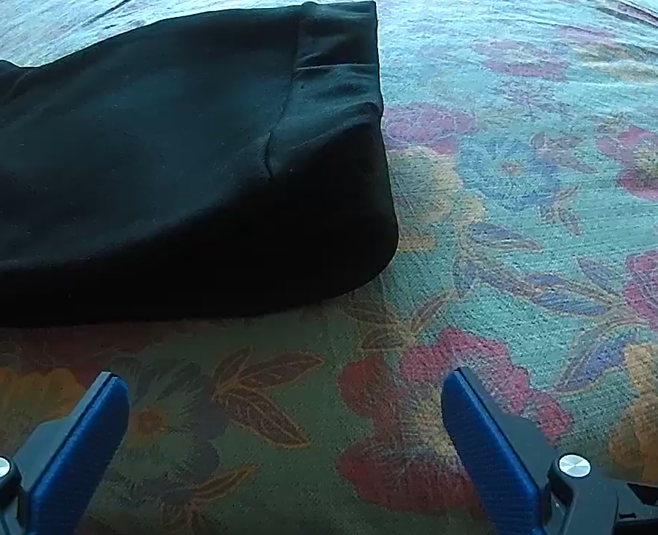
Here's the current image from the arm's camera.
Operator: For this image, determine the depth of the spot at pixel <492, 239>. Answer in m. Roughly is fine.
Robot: Roughly 0.19 m.
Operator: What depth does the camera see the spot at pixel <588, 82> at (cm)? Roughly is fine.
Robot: Roughly 28 cm.
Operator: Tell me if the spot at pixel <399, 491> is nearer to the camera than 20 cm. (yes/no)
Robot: Yes.
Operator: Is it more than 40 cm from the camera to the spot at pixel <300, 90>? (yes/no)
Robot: No.
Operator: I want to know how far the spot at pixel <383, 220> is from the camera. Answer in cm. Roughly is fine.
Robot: Roughly 16 cm.
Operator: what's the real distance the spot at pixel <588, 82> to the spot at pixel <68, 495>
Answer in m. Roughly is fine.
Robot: Roughly 0.38 m.
